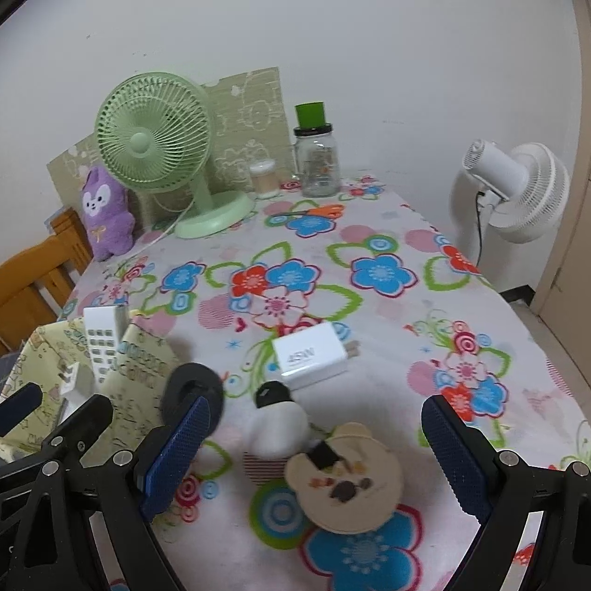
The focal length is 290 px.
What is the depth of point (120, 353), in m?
0.172
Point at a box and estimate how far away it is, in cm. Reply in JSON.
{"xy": [140, 373], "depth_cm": 18.9}
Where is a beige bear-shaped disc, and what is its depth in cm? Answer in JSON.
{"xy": [345, 480], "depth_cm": 17.0}
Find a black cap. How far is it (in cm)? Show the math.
Position in the image: (273, 394)
Edge pixels: (254, 397), (288, 389)
Apparent size = √((288 − 254)² + (397 − 389)²) = 35 px
Physical size ≈ 3.1 cm
Distance = focal length × physical size ÷ apparent size = 290 × 3.1 ÷ 35 = 25.7 cm
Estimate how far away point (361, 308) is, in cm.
30.1
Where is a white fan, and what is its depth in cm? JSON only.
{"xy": [512, 191], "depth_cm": 51.4}
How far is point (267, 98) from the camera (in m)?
0.466
